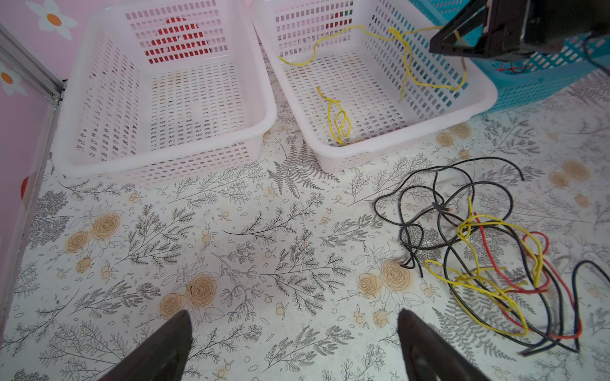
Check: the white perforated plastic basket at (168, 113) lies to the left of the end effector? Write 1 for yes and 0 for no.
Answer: 1
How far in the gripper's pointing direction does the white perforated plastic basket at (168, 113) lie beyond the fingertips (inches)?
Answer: The white perforated plastic basket at (168, 113): 14.6 inches.
